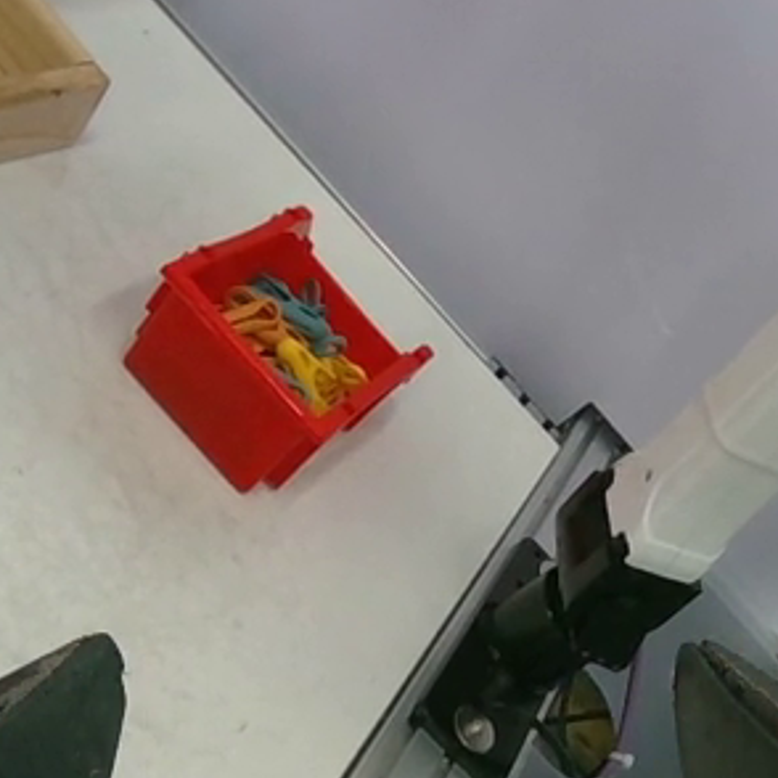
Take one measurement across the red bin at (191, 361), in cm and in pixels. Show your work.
Actual size ≈ 11.9 cm
Edge pixels: (189, 255), (339, 429)
Size in the image = sqrt((339 - 189)^2 + (429 - 255)^2) = 230 px
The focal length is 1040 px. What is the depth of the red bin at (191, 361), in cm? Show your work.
Distance from the camera = focal length * actual size / size in the image = 1040 * 11.9 / 230 = 53.8 cm
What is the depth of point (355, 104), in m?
0.833
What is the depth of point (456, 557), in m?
0.689
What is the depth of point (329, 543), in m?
0.615
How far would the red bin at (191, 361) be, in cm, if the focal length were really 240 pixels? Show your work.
Distance from the camera = focal length * actual size / size in the image = 240 * 11.9 / 230 = 12.4 cm
